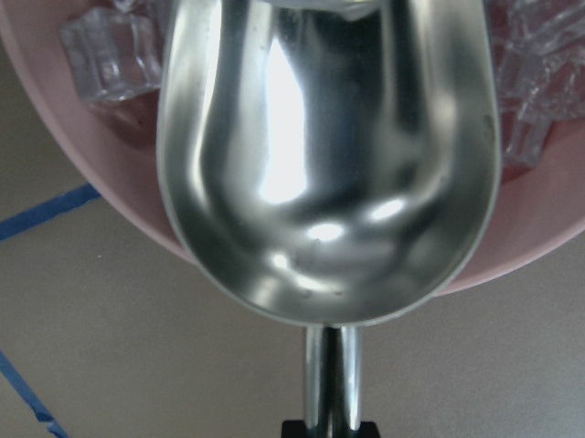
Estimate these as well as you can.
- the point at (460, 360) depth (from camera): 26.3 cm
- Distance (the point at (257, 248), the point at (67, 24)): 9.2 cm
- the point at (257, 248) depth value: 12.6 cm
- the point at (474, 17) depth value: 12.4 cm
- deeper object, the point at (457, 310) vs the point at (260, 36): The point at (457, 310)
